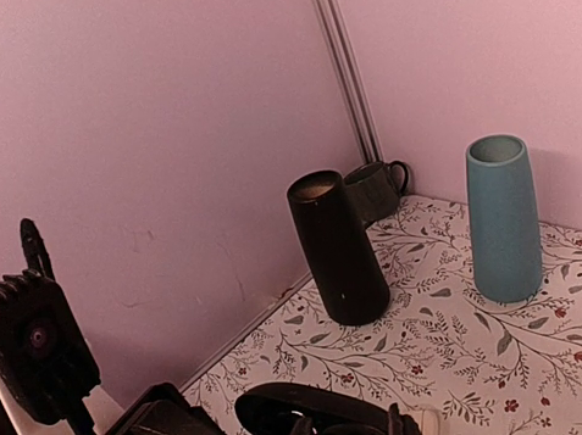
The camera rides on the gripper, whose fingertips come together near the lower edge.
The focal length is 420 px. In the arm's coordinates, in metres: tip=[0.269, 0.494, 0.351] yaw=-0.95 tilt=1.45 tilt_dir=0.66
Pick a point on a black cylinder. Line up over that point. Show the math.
Black cylinder: pixel (349, 278)
Where the gripper would land: below the image
Offset right in the image ≈ -0.077 m
Offset up in the image ≈ 0.365 m
Image right, in the arm's axes = (cos(yaw), sin(yaw)) = (cos(-0.95), sin(-0.95)) = (0.582, -0.813)
Image up, in the arm's axes = (-sin(yaw), cos(yaw)) = (0.813, 0.582)
Move = offset right · image right + offset up · image up = -0.077 · (0.582, -0.813) + 0.365 · (0.813, 0.582) = (0.252, 0.275) m
Target = tip + move = (0.269, 0.494) + (0.252, 0.275) = (0.521, 0.769) m
Distance to move = √(0.252² + 0.275²) = 0.373 m
Lined up to begin with (within 0.02 m)? 0.373 ≥ 0.02, so no
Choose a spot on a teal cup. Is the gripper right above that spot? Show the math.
Teal cup: pixel (500, 187)
Where the gripper would land: below the image
Offset right in the image ≈ 0.125 m
Offset up in the image ≈ 0.333 m
Image right, in the arm's axes = (cos(yaw), sin(yaw)) = (cos(-0.95), sin(-0.95)) = (0.582, -0.813)
Image up, in the arm's axes = (-sin(yaw), cos(yaw)) = (0.813, 0.582)
Move = offset right · image right + offset up · image up = 0.125 · (0.582, -0.813) + 0.333 · (0.813, 0.582) = (0.343, 0.092) m
Target = tip + move = (0.269, 0.494) + (0.343, 0.092) = (0.612, 0.586) m
Distance to move = √(0.343² + 0.092²) = 0.355 m
Lined up (within 0.02 m)? 0.355 ≥ 0.02, so no
